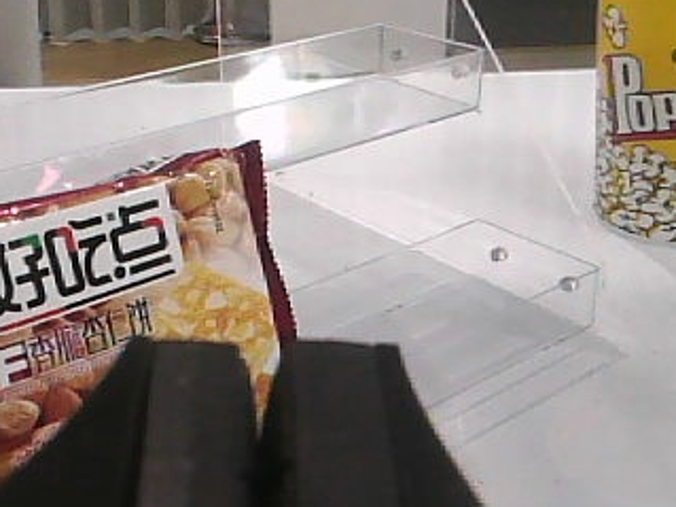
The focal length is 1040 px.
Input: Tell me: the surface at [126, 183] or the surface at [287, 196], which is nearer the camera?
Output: the surface at [126, 183]
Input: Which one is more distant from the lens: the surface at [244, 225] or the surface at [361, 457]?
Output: the surface at [244, 225]
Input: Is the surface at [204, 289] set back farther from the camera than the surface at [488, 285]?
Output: no
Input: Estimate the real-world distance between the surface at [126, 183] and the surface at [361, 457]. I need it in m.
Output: 0.288 m
